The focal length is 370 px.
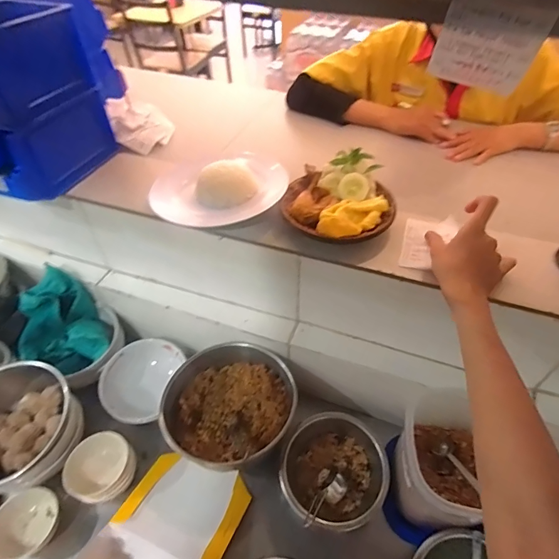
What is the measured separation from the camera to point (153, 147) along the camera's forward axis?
774 mm

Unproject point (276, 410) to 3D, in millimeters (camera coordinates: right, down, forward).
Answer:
(-2, 229, 647)

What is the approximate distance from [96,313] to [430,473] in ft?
2.354

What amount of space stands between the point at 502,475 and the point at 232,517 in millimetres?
441

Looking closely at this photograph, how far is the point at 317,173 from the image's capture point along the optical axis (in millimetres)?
613

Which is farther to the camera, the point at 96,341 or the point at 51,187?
the point at 96,341

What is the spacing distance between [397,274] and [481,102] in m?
0.610

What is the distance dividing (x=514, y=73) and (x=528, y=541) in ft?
1.226

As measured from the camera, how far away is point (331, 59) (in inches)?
33.34

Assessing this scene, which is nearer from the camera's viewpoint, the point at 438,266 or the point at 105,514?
the point at 438,266

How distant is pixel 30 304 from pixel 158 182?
354 mm

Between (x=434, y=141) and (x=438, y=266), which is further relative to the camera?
(x=434, y=141)

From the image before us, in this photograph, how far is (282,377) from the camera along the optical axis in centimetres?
69.4

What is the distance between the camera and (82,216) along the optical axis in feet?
2.326

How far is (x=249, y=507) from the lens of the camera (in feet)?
2.026

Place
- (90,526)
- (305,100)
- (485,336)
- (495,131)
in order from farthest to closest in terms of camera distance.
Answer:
(305,100), (495,131), (90,526), (485,336)

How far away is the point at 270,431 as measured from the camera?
24.71 inches

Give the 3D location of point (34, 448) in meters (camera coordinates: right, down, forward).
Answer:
(-0.401, 0.279, 0.641)

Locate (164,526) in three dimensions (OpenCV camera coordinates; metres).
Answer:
(-0.184, 0.402, 0.616)

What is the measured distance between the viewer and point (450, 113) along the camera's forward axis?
829mm

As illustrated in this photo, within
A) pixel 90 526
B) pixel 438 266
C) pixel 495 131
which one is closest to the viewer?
pixel 438 266

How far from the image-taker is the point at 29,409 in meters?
0.687

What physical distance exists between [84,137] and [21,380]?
17.98 inches
